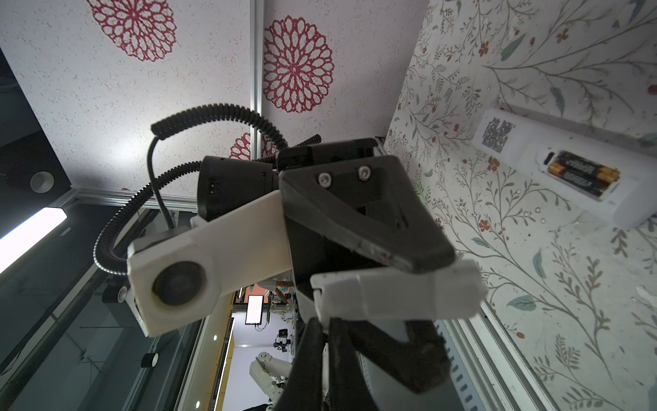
Given the remote control near (x=515, y=142) and the spot at pixel (x=134, y=72), return the one closer to the camera. The remote control near (x=515, y=142).
Find the depth of the spot at pixel (x=494, y=65). Round it. 31 cm.
How far is the spot at pixel (x=372, y=290) from the remote control near (x=515, y=142)? Round it. 27 cm.
Which is closer: the spot at pixel (x=491, y=194), the spot at pixel (x=442, y=144)? The spot at pixel (x=491, y=194).
Let me know the depth of the spot at pixel (x=119, y=46). Round it. 55 cm.
Quick one: depth of the spot at pixel (x=440, y=190)? Round it. 40 cm.
How far off is the spot at pixel (x=372, y=290) from whoever took this picture? Round it. 9 cm.
Give me the direct distance from the spot at pixel (x=442, y=144) to the spot at pixel (x=494, y=65). Round it. 12 cm.
